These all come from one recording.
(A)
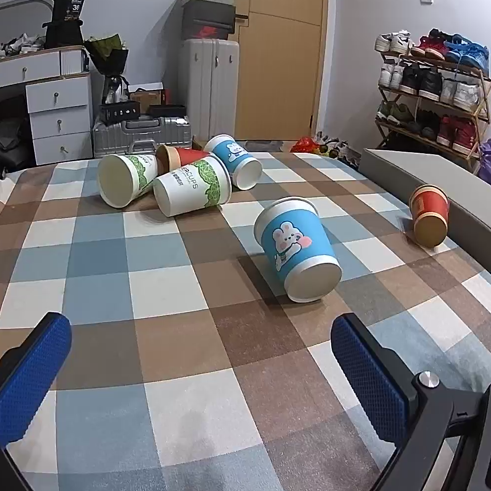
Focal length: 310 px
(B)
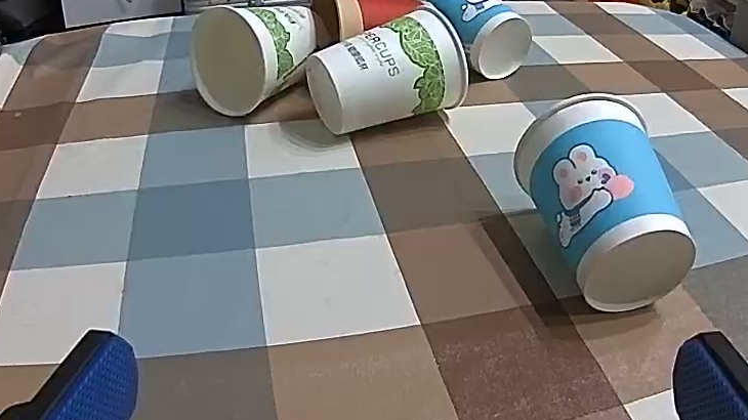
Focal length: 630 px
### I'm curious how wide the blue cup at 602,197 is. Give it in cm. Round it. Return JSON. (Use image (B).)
{"estimate_cm": 6}

